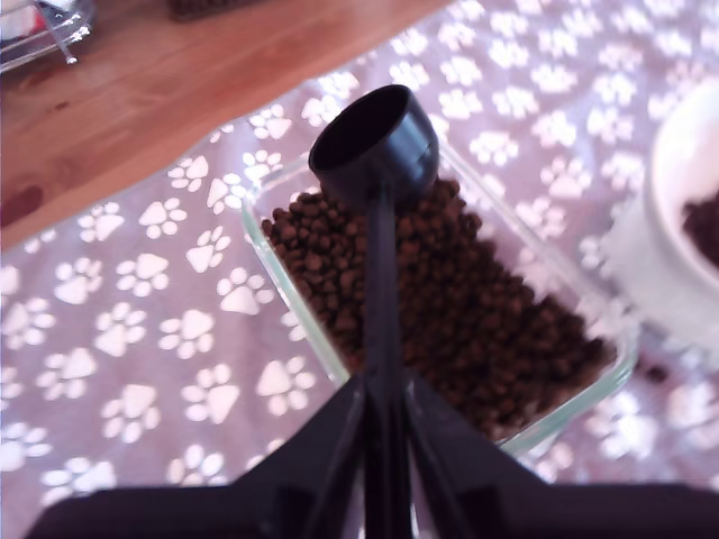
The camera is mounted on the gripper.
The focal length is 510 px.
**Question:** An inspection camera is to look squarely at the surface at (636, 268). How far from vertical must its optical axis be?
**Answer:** 81°

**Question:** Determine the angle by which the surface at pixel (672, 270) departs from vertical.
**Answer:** 18°

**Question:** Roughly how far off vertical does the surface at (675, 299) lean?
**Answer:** 4°

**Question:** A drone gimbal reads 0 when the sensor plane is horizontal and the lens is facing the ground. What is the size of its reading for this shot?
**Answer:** 33°

